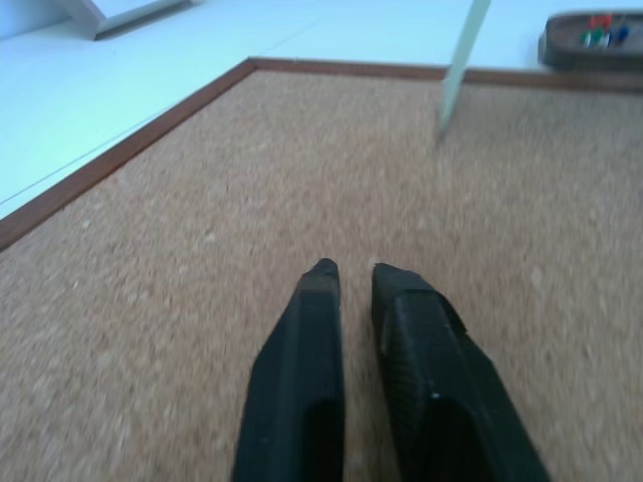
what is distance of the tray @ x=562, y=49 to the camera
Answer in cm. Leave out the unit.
25.1
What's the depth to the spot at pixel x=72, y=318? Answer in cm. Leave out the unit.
12.6
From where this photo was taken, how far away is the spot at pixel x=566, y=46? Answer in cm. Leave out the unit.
25.2
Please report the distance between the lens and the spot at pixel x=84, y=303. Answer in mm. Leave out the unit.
131
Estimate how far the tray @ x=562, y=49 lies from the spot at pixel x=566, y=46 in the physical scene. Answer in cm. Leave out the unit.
0.4
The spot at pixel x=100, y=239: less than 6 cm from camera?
No
